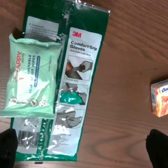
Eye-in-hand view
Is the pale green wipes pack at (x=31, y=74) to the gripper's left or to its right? left
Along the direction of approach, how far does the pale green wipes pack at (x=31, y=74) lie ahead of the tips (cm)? The pale green wipes pack at (x=31, y=74): 14 centimeters.
